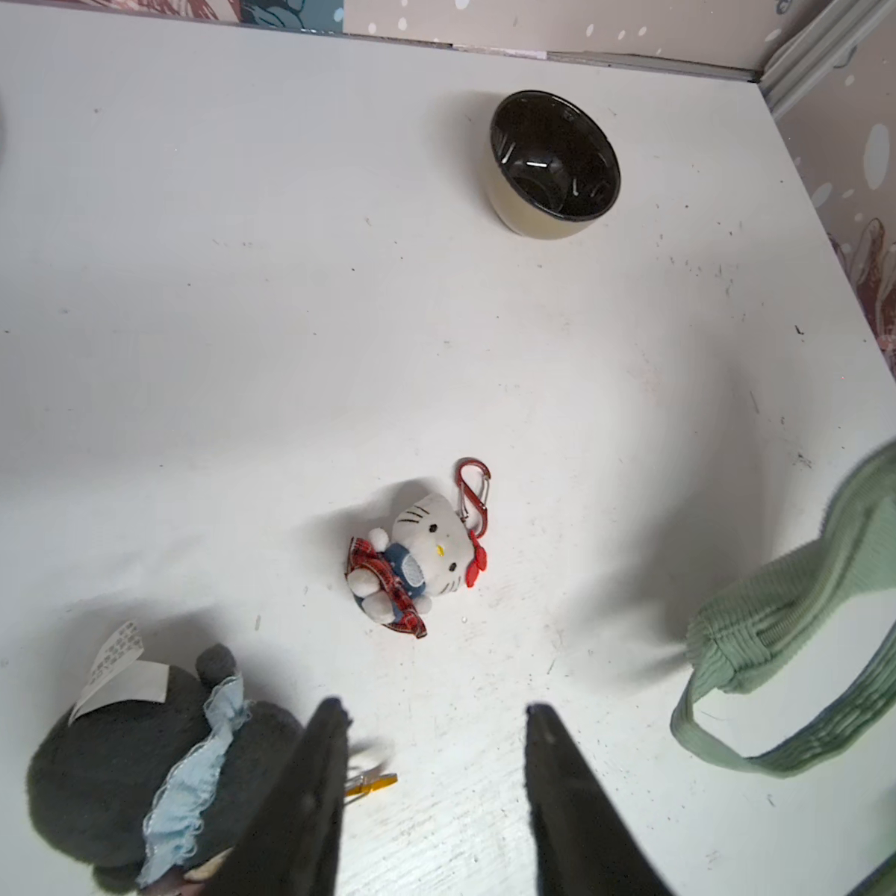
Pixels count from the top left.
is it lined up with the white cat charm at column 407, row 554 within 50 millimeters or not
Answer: No
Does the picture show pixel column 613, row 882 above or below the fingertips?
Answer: Below
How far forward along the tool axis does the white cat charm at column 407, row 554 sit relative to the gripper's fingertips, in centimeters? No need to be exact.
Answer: 17 centimeters
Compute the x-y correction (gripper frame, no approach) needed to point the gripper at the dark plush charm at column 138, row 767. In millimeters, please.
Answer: Left by 119 millimeters, down by 109 millimeters
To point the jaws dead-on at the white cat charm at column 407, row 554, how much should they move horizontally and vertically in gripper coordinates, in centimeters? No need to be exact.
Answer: Left by 2 centimeters, down by 10 centimeters
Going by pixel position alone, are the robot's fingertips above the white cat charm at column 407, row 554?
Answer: No
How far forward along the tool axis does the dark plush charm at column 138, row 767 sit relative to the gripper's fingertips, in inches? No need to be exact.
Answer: 2 inches
